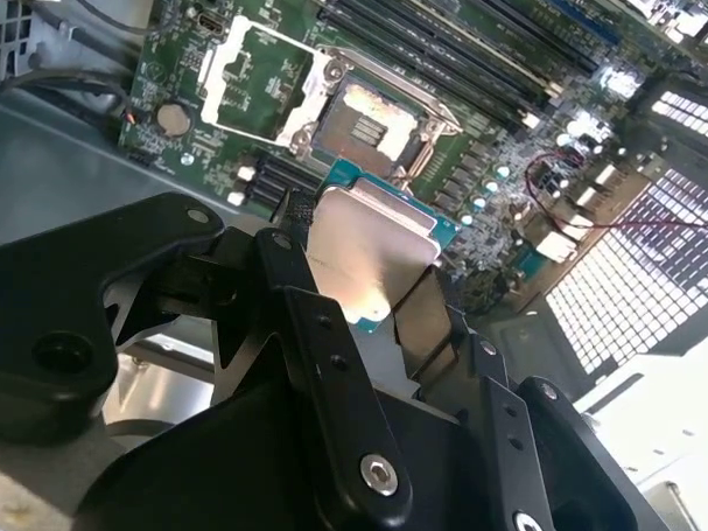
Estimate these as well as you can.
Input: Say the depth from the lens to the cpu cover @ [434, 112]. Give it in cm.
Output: About 29.1 cm from the camera.
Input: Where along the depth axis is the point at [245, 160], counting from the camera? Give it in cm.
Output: 29.6 cm from the camera.
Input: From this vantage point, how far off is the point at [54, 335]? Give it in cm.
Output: Close to 6.1 cm.
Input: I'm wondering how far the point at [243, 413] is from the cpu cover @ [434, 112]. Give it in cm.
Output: roughly 26.0 cm
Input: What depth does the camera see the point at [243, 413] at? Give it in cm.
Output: It's about 7.0 cm away.
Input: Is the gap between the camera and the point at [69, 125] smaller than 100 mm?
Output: no
